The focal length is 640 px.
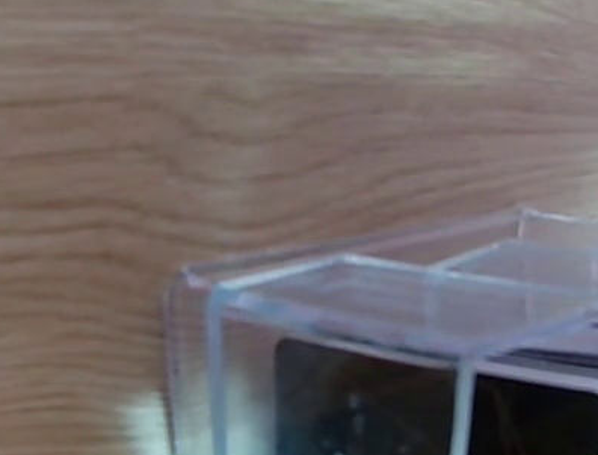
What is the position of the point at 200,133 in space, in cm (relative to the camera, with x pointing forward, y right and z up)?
(9.7, -1.5, 1.4)

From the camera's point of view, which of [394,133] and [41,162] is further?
[394,133]

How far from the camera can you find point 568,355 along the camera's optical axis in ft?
0.303

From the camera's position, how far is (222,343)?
0.101 metres

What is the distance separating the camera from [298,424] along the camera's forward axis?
95mm

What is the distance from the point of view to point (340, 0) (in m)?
0.108

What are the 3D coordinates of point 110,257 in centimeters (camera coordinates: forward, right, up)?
(9.2, -2.8, -0.5)

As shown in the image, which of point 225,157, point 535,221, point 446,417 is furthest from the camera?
point 535,221

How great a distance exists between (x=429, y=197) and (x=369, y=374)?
53 millimetres

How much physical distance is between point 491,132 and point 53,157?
9.6 centimetres

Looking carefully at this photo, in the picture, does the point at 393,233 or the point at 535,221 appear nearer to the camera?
the point at 393,233

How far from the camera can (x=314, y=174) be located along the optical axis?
0.111m

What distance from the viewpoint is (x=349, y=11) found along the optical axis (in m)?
0.110

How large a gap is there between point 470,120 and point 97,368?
0.091 m

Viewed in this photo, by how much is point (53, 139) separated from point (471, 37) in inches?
3.56

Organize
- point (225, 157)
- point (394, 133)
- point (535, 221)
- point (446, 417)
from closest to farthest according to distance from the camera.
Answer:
point (446, 417), point (225, 157), point (394, 133), point (535, 221)

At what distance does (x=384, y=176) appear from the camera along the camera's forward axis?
121 mm

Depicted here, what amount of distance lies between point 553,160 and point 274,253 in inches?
3.45

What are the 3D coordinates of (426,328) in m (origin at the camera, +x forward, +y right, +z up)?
(0.088, 0.018, -0.014)

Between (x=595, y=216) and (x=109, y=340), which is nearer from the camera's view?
(x=109, y=340)

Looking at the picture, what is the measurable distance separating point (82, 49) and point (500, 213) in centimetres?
10.2

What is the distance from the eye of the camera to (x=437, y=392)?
8.1 cm

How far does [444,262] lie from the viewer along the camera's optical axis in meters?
0.134
